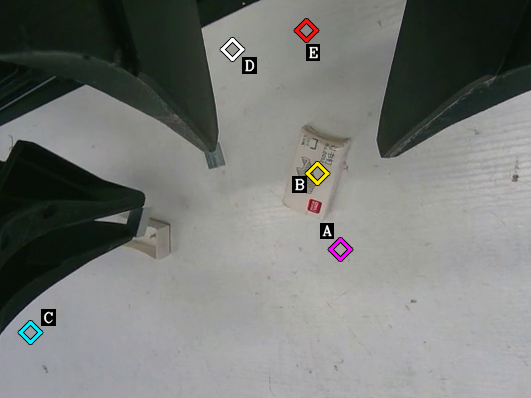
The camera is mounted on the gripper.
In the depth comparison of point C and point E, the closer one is point E.
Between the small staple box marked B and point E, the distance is 4 inches.
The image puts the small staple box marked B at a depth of 9 inches.
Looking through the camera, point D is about 11 inches away.
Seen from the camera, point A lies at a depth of 10 inches.
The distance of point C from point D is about 19 inches.
